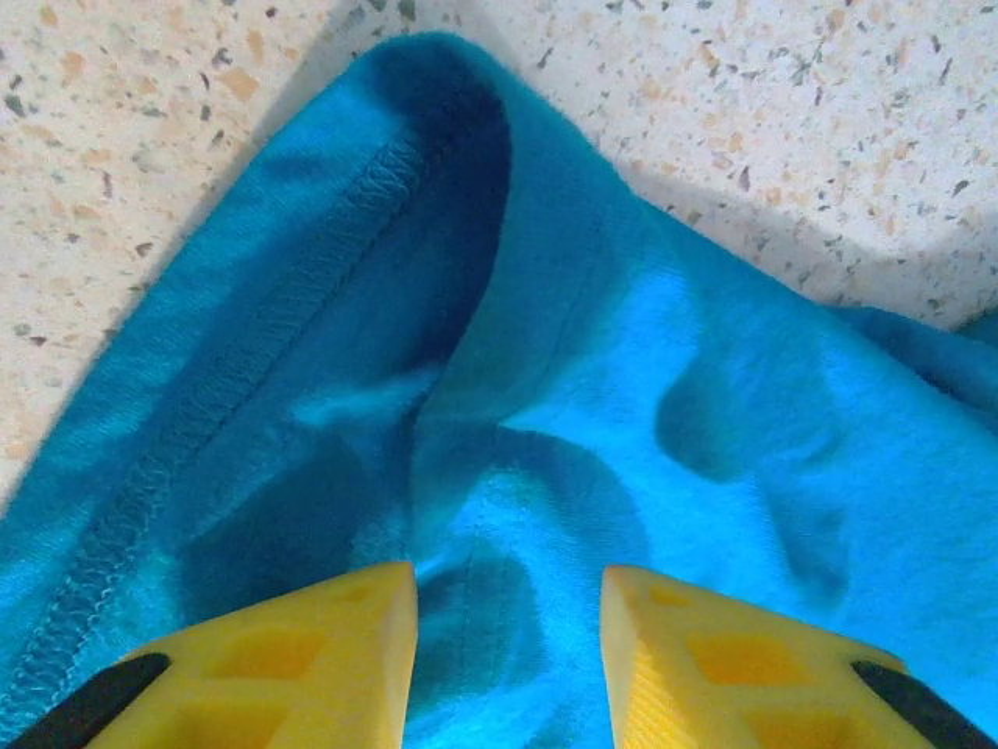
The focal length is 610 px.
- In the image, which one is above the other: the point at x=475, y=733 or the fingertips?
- The fingertips
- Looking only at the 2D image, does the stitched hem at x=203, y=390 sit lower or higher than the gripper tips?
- Higher
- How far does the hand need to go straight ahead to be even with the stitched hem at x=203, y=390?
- Roughly 0.8 centimeters
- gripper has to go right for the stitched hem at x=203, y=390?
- No
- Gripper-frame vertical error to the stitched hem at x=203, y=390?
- Up 3.1 centimeters
